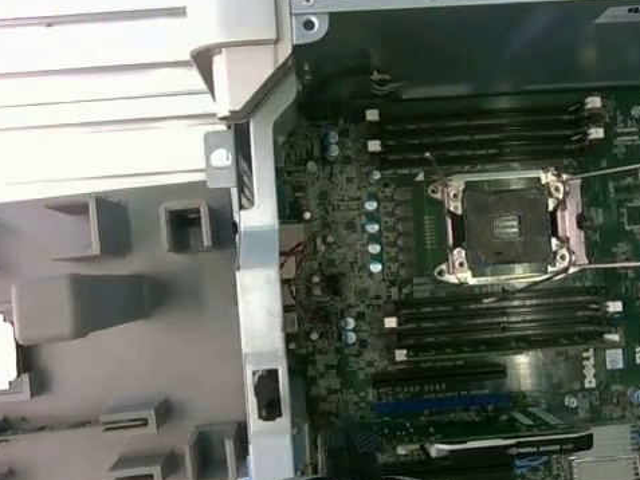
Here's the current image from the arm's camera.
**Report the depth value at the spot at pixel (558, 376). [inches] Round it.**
~14 inches.

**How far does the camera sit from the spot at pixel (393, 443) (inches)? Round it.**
~12 inches.

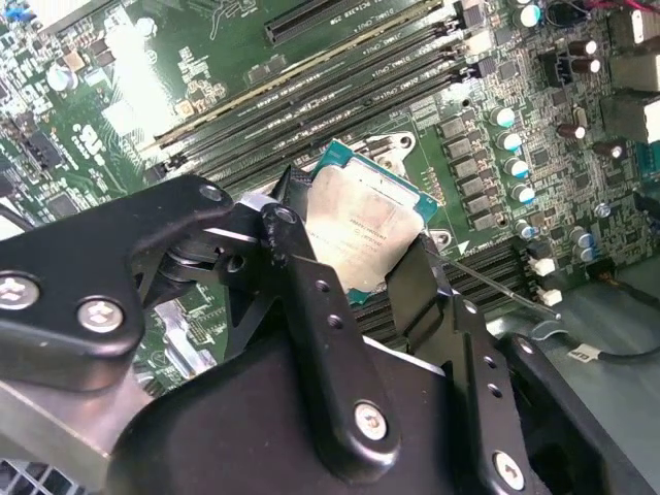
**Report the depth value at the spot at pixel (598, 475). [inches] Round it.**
~3 inches.

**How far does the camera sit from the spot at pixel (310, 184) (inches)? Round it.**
~6 inches.

